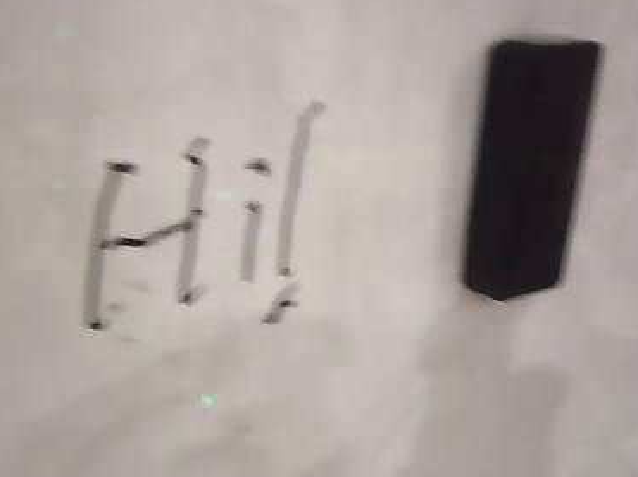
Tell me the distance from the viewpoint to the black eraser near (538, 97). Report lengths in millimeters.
363 mm
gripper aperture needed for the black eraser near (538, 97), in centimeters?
5.2 cm
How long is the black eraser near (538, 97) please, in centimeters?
12.5 cm
